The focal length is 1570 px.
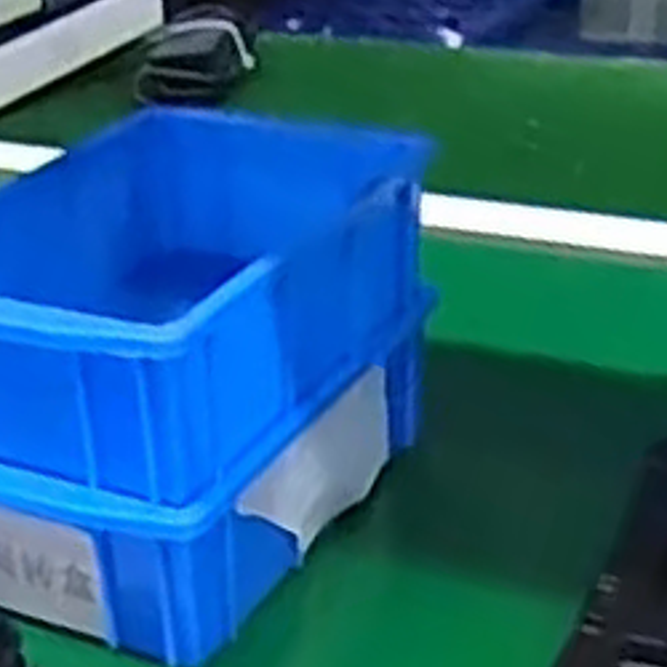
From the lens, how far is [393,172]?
57.5cm

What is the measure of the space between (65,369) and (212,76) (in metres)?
0.595

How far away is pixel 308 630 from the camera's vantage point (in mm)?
568

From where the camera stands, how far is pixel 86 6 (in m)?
1.094

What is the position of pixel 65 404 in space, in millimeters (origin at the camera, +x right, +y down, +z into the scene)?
(-82, 22, 476)

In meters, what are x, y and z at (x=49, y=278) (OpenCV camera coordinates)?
(-0.109, -0.021, 0.599)

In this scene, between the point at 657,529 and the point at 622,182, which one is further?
the point at 622,182

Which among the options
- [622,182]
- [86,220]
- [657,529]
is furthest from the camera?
[622,182]

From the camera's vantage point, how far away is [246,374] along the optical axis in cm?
49.4

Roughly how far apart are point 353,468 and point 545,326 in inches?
7.36

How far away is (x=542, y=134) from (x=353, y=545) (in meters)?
0.433

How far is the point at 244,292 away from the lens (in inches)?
19.08

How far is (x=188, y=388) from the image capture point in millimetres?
467

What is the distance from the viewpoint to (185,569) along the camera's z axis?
48.6 cm

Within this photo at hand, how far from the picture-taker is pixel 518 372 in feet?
2.357

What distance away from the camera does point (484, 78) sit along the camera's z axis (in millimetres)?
1035

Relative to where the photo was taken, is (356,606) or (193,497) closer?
(193,497)

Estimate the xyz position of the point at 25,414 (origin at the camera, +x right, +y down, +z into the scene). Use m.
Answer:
(-0.097, 0.026, 0.486)

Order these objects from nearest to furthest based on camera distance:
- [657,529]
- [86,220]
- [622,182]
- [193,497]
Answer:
[193,497] < [657,529] < [86,220] < [622,182]

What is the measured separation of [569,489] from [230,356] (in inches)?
9.22

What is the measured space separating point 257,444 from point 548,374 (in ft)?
0.815

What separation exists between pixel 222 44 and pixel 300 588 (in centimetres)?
55.5
